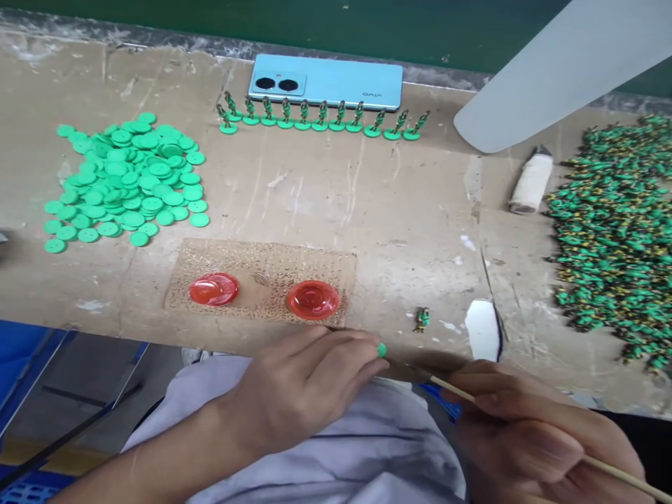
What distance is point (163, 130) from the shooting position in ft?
0.63

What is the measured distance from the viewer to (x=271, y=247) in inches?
7.63

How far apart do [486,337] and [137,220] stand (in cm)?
34.7

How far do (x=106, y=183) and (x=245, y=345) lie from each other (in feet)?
0.76

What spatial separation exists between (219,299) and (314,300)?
0.08 meters

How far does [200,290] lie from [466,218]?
0.26 m

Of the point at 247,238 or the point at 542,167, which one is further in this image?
the point at 542,167

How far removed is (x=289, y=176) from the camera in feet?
0.72

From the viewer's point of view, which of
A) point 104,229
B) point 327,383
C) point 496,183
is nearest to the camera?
point 327,383

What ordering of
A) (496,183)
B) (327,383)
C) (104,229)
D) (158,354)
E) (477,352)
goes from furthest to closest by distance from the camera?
1. (158,354)
2. (496,183)
3. (477,352)
4. (104,229)
5. (327,383)

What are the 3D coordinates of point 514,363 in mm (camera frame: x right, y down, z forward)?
(148, 127, 223)

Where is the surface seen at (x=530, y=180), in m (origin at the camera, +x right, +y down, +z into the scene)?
(0.183, -0.092, 0.259)

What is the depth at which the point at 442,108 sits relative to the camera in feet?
0.90

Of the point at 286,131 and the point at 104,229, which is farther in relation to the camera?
the point at 286,131

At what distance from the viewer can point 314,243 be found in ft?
0.68

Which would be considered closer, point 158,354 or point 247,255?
point 247,255

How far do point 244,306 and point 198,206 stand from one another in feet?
0.43

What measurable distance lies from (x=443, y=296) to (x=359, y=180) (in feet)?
0.55

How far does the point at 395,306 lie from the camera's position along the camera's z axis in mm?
212

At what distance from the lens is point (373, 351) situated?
152mm

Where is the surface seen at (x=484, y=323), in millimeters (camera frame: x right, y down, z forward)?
(130, 86, 229)

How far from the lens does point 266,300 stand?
0.601 feet

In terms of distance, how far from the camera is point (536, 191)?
25.6 cm
